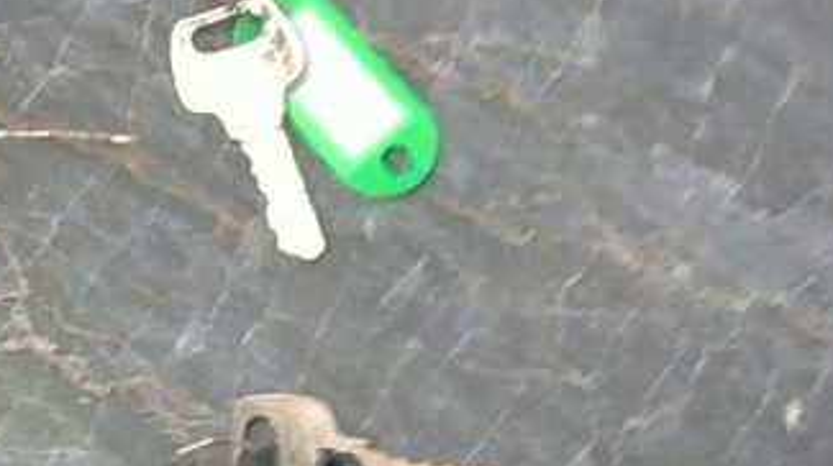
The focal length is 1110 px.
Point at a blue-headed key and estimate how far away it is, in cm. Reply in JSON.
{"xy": [296, 413], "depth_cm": 20.3}
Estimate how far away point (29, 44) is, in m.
0.211
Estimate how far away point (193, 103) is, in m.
0.213
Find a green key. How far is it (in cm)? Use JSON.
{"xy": [357, 116], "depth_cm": 21.5}
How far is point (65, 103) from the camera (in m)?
0.210
